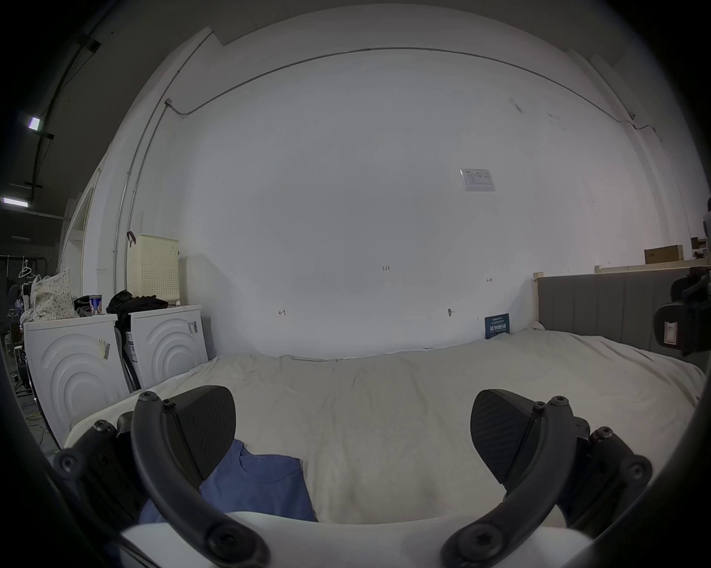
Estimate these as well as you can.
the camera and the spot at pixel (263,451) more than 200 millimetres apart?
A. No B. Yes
B. Yes
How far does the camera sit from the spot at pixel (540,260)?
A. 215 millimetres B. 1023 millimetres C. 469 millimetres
B. 1023 millimetres
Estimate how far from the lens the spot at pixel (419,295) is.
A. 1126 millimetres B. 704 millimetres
A. 1126 millimetres
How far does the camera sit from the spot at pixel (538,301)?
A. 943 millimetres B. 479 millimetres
A. 943 millimetres
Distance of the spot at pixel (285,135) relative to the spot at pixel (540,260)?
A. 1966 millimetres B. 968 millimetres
A. 1966 millimetres
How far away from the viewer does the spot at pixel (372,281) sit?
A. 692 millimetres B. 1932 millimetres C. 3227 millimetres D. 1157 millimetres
D. 1157 millimetres
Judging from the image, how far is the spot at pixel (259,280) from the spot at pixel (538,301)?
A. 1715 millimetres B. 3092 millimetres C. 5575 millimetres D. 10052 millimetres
A. 1715 millimetres
